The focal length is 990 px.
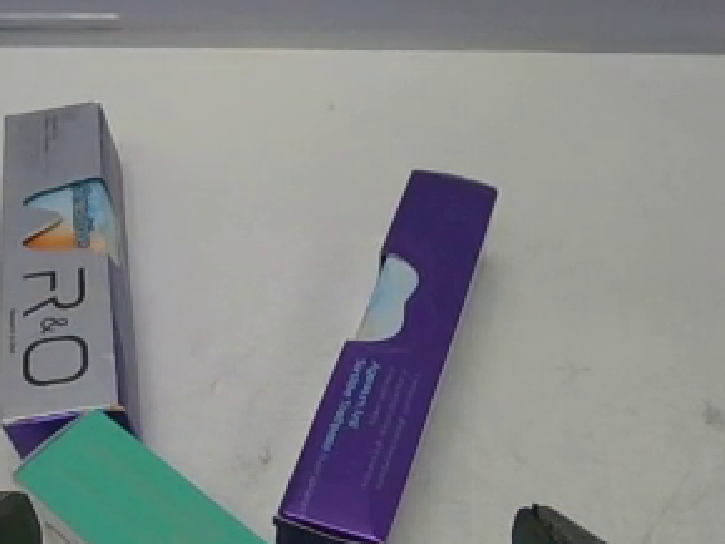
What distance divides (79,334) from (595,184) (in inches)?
10.79

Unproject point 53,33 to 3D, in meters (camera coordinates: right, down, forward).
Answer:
(-0.188, -0.143, 0.612)

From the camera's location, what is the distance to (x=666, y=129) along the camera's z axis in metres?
0.551

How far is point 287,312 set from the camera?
45.4cm

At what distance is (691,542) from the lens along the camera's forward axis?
37.8 centimetres

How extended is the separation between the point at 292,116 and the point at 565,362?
0.688 ft

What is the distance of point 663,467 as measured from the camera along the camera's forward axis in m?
0.401

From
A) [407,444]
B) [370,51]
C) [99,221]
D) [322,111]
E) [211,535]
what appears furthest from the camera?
[370,51]

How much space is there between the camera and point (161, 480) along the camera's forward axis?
1.099ft

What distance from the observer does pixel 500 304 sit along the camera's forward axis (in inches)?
18.12

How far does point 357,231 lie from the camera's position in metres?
0.490

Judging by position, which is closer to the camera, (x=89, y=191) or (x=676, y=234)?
(x=89, y=191)

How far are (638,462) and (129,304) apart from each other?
23.1 centimetres

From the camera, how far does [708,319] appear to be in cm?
45.8

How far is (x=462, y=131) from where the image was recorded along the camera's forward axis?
545mm

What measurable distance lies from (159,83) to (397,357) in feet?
0.880

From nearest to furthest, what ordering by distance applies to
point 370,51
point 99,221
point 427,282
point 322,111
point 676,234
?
1. point 427,282
2. point 99,221
3. point 676,234
4. point 322,111
5. point 370,51

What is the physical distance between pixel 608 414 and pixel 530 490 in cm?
5.3

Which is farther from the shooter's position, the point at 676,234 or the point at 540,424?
the point at 676,234

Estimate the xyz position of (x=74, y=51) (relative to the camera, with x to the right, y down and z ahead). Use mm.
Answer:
(-169, -127, 588)

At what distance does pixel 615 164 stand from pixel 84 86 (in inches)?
11.55

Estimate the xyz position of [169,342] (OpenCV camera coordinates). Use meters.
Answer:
(-0.087, 0.032, 0.439)
